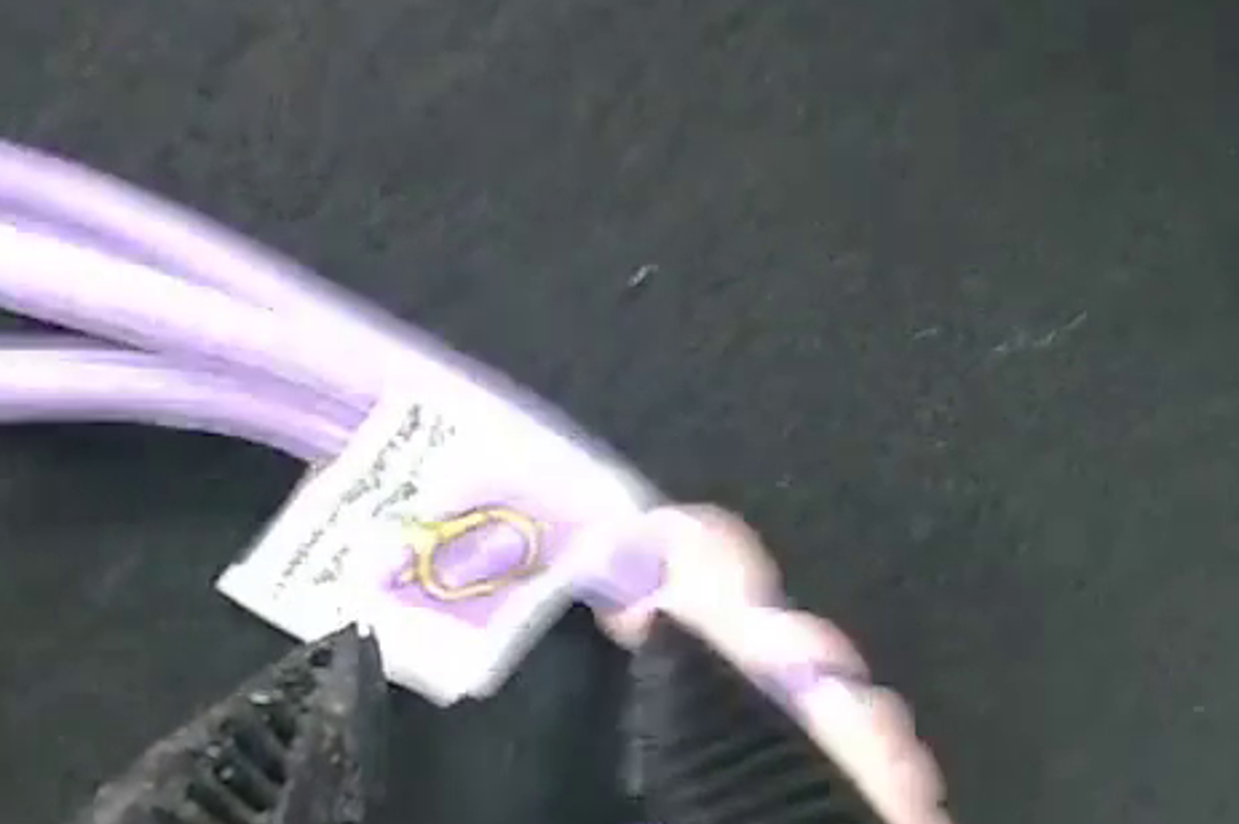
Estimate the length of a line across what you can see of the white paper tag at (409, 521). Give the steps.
Real size ≈ 2.9 cm
Edges: (331, 464), (548, 625)
Size in the image = sqrt((548 - 331)^2 + (625 - 464)^2) = 270 px
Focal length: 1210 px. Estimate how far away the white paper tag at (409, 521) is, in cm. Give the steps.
Depth = focal length * real size / size in the image = 1210 * 2.9 / 270 = 13.0 cm
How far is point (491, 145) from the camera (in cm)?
12.7
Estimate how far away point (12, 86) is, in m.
0.119
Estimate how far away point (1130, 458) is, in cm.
14.8
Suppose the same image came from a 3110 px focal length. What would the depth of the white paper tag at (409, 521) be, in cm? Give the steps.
Depth = focal length * real size / size in the image = 3110 * 2.9 / 270 = 33.4 cm
